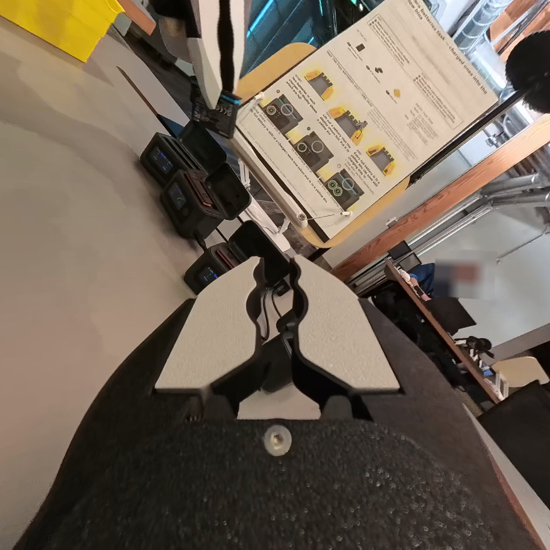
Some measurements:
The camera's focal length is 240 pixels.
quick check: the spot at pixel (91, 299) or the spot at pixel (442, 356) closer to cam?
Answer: spot at pixel (91, 299)
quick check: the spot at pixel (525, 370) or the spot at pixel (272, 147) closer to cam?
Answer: spot at pixel (272, 147)
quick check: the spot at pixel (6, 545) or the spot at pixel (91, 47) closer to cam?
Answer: spot at pixel (6, 545)
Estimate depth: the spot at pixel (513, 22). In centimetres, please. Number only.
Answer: 250.9
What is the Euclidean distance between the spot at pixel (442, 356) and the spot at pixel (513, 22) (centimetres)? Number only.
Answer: 366.7
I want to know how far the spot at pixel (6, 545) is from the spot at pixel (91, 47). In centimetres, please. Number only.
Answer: 56.9
